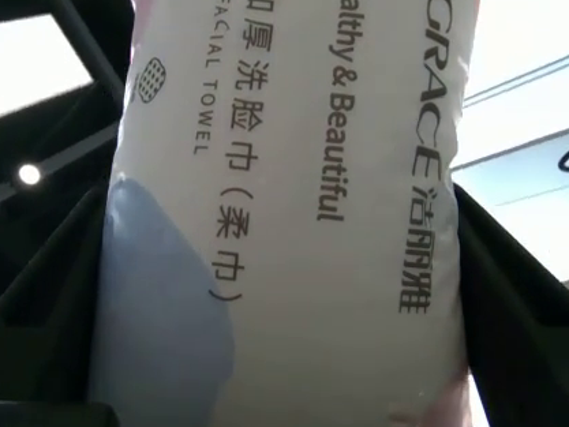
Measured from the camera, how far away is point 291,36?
0.09 meters

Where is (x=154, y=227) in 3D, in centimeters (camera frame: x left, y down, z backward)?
(2.5, 0.3, -8.3)

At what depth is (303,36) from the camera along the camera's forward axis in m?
0.09

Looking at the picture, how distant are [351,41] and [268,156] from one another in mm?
27

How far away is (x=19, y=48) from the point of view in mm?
2269

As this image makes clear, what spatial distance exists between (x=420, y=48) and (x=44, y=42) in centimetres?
287.8

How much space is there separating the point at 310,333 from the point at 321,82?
4.6cm

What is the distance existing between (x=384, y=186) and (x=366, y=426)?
0.04 m

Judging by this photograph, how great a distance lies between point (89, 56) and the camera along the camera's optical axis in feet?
9.63

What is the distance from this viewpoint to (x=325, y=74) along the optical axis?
85 mm

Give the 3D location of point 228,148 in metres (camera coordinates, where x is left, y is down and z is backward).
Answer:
(0.010, -0.012, -0.083)

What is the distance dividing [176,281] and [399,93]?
0.180ft

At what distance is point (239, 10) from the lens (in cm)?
8.6

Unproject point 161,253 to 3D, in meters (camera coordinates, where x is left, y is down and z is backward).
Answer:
(0.023, 0.007, -0.082)

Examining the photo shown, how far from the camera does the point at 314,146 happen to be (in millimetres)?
84

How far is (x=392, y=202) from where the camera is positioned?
85mm

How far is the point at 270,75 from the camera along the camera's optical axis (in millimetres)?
85
